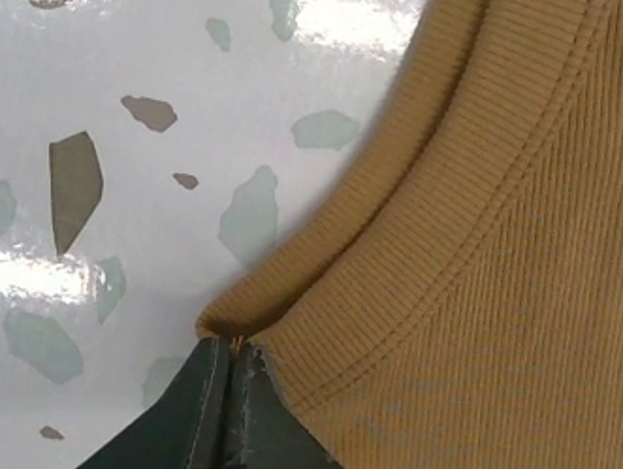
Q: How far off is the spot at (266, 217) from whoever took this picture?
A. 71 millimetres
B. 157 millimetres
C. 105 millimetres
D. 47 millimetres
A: B.
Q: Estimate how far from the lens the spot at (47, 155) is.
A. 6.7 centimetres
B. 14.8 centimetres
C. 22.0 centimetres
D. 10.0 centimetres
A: B.
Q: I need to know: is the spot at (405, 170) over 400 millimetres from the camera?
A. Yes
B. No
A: B.
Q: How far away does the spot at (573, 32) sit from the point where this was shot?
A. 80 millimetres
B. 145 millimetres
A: B.
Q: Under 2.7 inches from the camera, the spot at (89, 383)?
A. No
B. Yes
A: A.
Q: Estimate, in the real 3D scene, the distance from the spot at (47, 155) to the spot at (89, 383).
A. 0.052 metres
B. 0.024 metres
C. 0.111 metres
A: A.
